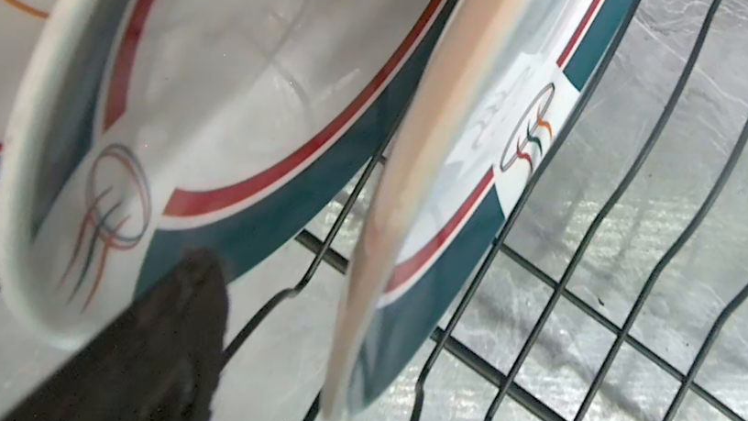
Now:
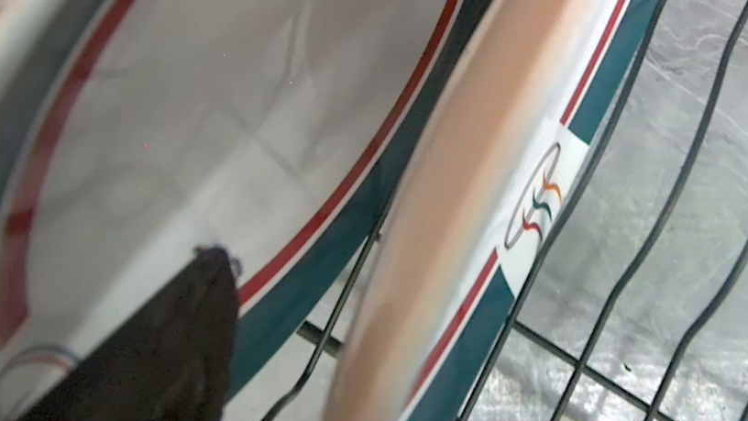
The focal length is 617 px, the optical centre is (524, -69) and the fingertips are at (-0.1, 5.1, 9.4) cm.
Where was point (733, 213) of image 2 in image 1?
[706, 165]
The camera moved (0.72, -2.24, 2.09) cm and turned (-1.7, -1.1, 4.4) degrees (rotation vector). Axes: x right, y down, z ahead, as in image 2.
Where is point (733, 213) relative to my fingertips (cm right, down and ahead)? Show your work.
Same point in image 1: (706, 165)
Lens distortion: small
Corrected for the turn = (706, 165) rotated by (1.7, 1.1, -4.4) degrees = (734, 131)
Disparity in y = 131 − 213 = -82 px
Pixels from centre = 131 − (-69) = 200 px
Depth = (focal length × move down − pixels from centre × move ahead) / disparity = (617 × (-2.24) − 200 × 2.09) / (-82) = (-1382.08 − 418) / (-82) = -1800.08 / (-82) = 22.0 cm
Right of the camera ≈ 7.5 cm
Down from the camera ≈ 9.4 cm
From the fingertips = (right, down, depth) − fingertips = (7.5, 9.4, 22.0) − (-0.1, 5.1, 9.4) = (7.6, 4.3, 12.6) cm
Between the fingers? no
